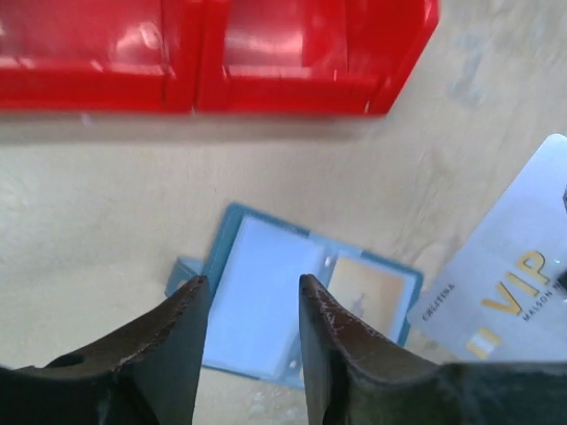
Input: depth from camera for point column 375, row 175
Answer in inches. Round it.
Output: 11 in
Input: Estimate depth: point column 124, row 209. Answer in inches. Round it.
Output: 9 in
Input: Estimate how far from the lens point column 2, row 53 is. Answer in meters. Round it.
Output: 0.21 m
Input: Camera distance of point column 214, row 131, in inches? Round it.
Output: 10 in
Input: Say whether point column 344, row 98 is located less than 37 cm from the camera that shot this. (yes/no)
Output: yes
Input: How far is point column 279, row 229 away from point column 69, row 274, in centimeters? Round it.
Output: 13 cm
